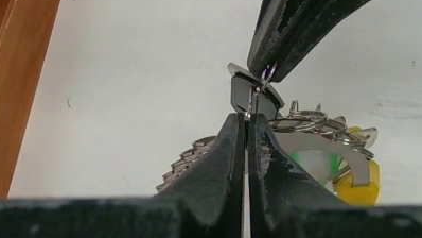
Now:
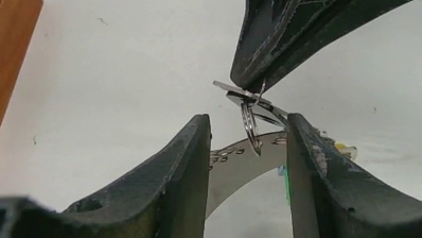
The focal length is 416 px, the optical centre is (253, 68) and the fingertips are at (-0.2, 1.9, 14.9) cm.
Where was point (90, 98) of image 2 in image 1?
[119, 60]
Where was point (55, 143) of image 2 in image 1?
[88, 106]
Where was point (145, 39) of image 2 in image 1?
out of view
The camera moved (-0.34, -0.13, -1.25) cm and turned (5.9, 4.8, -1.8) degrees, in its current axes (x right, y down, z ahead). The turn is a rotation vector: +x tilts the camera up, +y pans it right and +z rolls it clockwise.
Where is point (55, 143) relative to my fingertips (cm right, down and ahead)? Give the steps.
Same point in image 1: (88, 106)
Lens distortion: small, but there's too little parallax to triangulate reliably
Depth by eye ≈ 32.4 cm
Right of the camera ≈ -15.6 cm
Down from the camera ≈ 6.0 cm
From the fingertips = (right, down, depth) − fingertips = (-15.6, 6.0, 32.4) − (-0.2, 1.9, 14.9) = (-15.4, 4.1, 17.5) cm
If I closed now, would that point be between the fingertips? no
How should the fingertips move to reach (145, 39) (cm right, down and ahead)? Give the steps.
Same point in image 1: out of view, so can't triangulate
Depth by eye ≈ 38.5 cm
Right of the camera = (x − centre x) × depth ÷ focal length = (145 − 253) × 38.5 ÷ 416 = -10.0 cm
Down from the camera = (y − centre y) × depth ÷ focal length = (39 − 68) × 38.5 ÷ 416 = -2.7 cm
From the fingertips = (right, down, depth) − fingertips = (-10.0, -2.7, 38.5) − (-0.2, 1.9, 14.9) = (-9.8, -4.6, 23.6) cm
If I closed now, would that point be between the fingertips? no
